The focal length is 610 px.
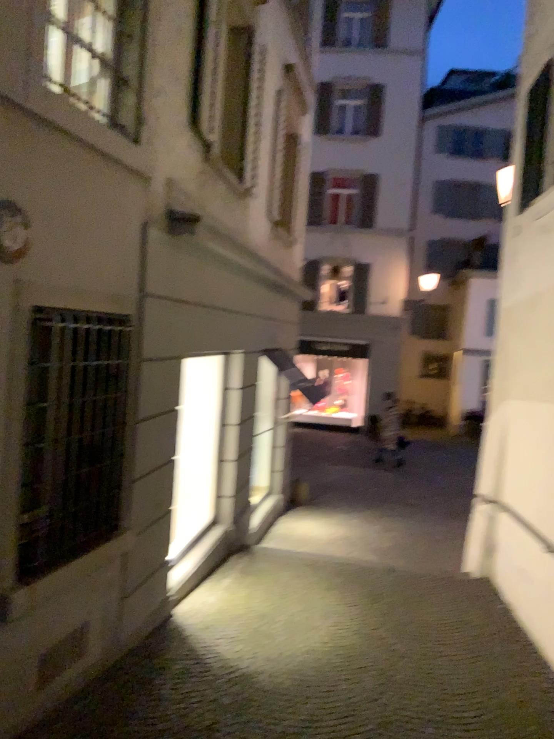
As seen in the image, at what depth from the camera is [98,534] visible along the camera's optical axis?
3830 mm

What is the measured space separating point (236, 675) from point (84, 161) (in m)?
3.37

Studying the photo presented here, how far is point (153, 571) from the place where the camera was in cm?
476

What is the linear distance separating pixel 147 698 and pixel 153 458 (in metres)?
1.62

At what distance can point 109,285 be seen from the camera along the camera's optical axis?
12.3 ft

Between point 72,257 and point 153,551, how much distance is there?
249cm

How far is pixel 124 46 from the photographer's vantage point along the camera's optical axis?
153 inches

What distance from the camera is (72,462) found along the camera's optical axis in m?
3.71

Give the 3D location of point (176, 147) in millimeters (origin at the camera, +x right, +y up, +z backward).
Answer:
(-739, 1584, -4551)

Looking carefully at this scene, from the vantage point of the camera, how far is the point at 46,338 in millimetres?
3102

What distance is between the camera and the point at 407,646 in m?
4.75

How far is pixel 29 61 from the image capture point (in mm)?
2846

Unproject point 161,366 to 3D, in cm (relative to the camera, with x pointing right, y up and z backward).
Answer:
(-87, -4, -467)

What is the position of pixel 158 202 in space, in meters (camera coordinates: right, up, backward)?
(-0.82, 1.12, -4.32)

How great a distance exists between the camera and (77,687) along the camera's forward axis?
147 inches

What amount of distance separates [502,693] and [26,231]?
13.6 feet
